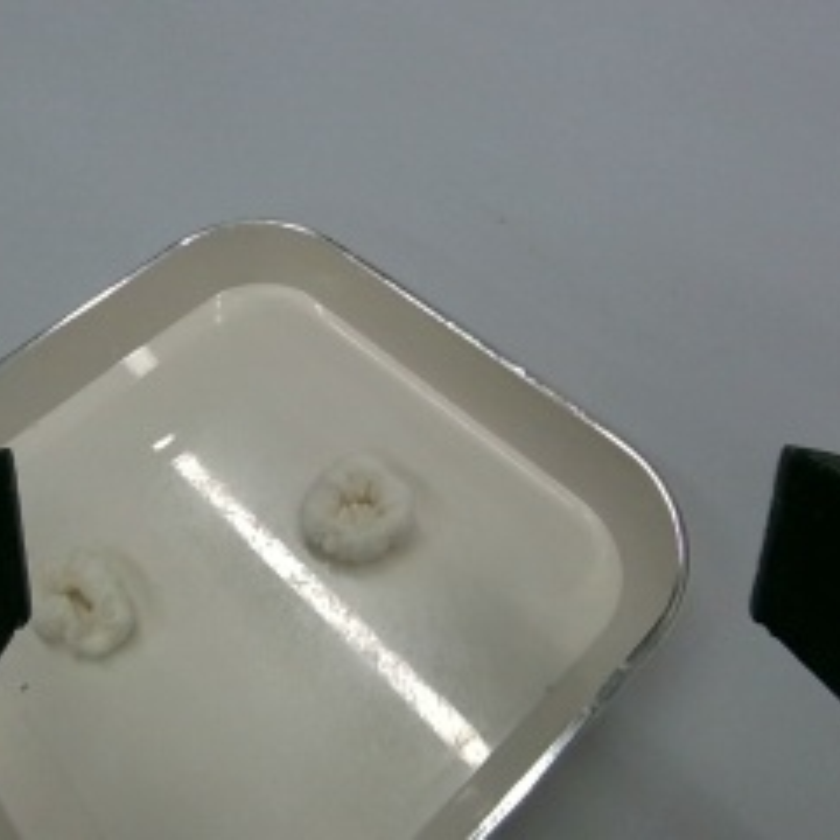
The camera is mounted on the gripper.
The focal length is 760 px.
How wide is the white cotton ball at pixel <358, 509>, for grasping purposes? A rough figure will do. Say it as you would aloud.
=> Two centimetres.
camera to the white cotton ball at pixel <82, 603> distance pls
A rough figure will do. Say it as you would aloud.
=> Sixteen centimetres.
